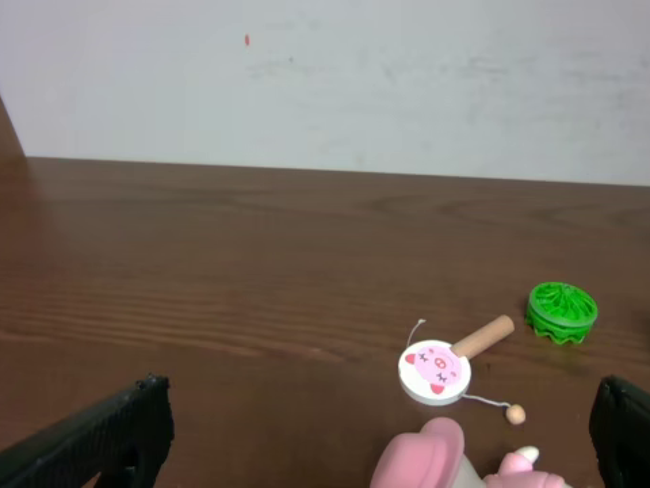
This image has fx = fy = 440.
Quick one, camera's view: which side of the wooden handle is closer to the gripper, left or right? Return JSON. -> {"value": "left"}
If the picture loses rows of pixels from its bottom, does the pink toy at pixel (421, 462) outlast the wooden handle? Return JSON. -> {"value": "no"}
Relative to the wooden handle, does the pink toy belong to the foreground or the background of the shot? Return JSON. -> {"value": "the foreground"}
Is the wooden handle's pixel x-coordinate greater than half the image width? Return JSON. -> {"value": "yes"}
